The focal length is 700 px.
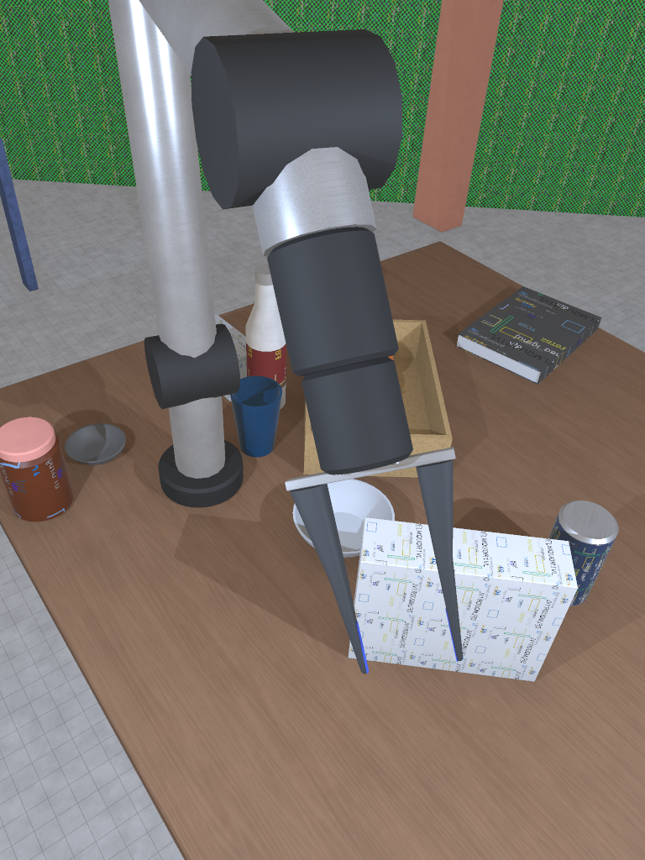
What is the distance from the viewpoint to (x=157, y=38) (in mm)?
638

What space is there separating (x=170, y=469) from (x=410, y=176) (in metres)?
3.468

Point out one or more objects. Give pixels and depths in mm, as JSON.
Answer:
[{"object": "bottle", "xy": [266, 333], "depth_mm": 1007}, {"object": "box", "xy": [492, 599], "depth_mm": 686}]

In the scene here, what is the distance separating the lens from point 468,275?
1.468 metres

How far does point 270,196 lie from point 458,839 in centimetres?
58.8

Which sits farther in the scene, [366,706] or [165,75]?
[366,706]

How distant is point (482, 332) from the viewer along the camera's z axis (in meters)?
1.258

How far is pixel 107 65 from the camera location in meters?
3.677

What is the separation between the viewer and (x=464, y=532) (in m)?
0.706

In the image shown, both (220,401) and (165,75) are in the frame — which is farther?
(220,401)

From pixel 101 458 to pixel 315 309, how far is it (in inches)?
27.60

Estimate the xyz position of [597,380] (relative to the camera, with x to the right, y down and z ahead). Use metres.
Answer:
(0.470, -0.084, 1.205)

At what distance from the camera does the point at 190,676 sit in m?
0.757

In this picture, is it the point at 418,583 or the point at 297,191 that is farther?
the point at 418,583

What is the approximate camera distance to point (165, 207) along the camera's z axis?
0.719 m

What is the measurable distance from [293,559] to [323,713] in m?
0.204

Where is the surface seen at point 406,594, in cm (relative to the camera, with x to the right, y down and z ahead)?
(8.3, 16.2, 69.7)

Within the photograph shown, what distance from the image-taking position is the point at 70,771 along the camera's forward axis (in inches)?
62.75
